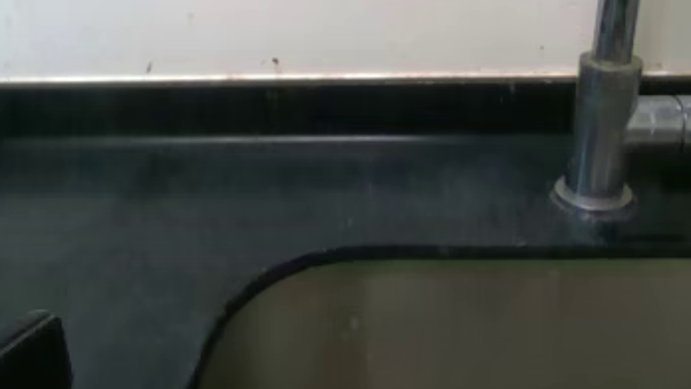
**Question:** What is the separation between the fingertips and the tap at pixel (620, 120)?
**Answer:** about 35.3 centimetres

